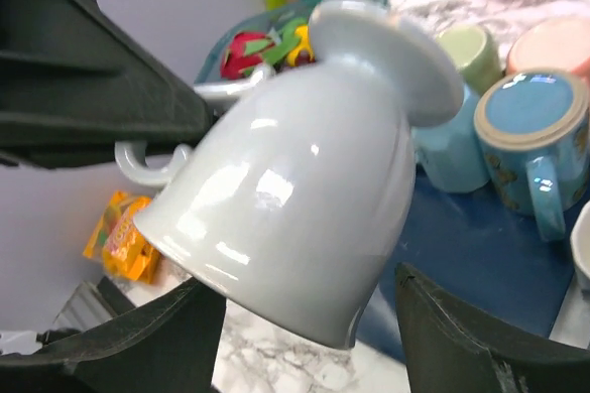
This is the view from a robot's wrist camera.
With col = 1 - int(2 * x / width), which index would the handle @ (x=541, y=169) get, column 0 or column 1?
column 0

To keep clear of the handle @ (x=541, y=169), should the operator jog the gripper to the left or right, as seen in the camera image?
left

